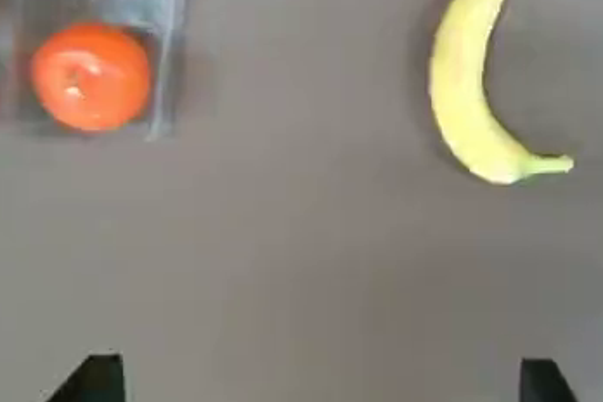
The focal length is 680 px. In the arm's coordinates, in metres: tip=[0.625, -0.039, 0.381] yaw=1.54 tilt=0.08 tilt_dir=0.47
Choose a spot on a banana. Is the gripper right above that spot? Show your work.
Banana: pixel (470, 80)
Where the gripper would land: (339, 119)
Offset right in the picture ≈ 0.096 m
Offset up in the picture ≈ 0.032 m
Picture right, in the arm's axes = (cos(yaw), sin(yaw)) = (cos(1.54), sin(1.54)) = (0.031, 1.000)
Picture up, in the arm's axes = (-sin(yaw), cos(yaw)) = (-1.000, 0.031)
Move = offset right * picture right + offset up * picture up = 0.096 * (0.031, 1.000) + 0.032 * (-1.000, 0.031) = (-0.029, 0.097) m
Goal = tip + move = (0.625, -0.039) + (-0.029, 0.097) = (0.596, 0.058) m
Distance to move = sqrt((-0.029)^2 + 0.097^2) = 0.101 m
Lined up (within 0.02 m)? 0.101 >= 0.02, so no
